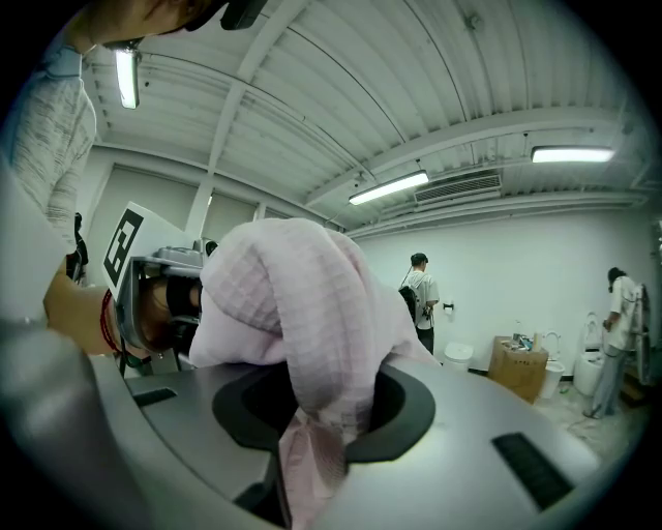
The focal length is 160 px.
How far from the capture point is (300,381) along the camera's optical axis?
0.07 m

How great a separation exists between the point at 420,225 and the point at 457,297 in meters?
1.46

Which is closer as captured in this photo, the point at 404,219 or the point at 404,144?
the point at 404,144

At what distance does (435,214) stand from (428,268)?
0.94 metres

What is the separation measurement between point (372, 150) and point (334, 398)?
225.6cm

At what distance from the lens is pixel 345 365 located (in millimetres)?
73

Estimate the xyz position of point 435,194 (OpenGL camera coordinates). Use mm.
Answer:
(1598, 1114, -1890)

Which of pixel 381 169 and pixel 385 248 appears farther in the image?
pixel 385 248

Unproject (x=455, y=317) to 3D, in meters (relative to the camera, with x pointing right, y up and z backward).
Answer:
(2.089, -0.767, -2.064)

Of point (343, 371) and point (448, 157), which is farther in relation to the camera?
point (448, 157)

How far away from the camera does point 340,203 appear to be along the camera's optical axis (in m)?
2.93

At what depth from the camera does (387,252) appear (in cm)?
318.5

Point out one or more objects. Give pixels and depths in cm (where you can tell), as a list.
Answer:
- cloth [300,311]: 7.3 cm
- box [516,366]

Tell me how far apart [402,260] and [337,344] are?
10.531ft

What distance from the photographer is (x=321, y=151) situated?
1731 millimetres

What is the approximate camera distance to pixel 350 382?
2.86 inches

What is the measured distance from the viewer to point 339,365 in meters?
0.07

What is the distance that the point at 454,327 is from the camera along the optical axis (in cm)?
204.2
